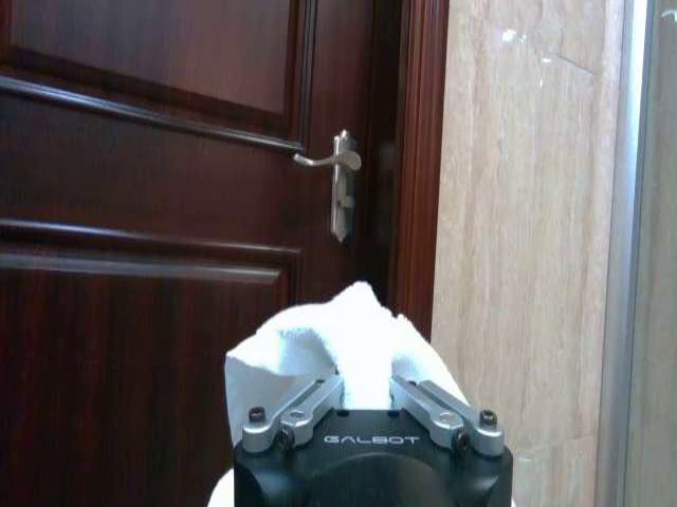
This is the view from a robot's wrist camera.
what is distance of the cloth at (x=335, y=336) to the camera
(Unit: centimeters) Digits only.
19.3
Say whether the spot at (x=627, y=232) is located less than 100cm from the camera that shot this. Yes or no?
yes
The spot at (x=493, y=365) from the cloth at (x=335, y=336), distance? (Unit: centimeters) Digits only.
54.1
what is distance of the spot at (x=197, y=90) to the camera
(Unit: centimeters) Digits only.
52.4
Compare the depth of the spot at (x=48, y=235) and the spot at (x=195, y=410). Which is farther?
spot at (x=195, y=410)
Please report the distance between the lens and the spot at (x=313, y=173). (Unit: centimeters) Digits only.
59.4
If I drew a straight line from the spot at (x=627, y=232) to the spot at (x=197, y=90), how long would it be? (Unit: centimeters) Digits only.
87.7
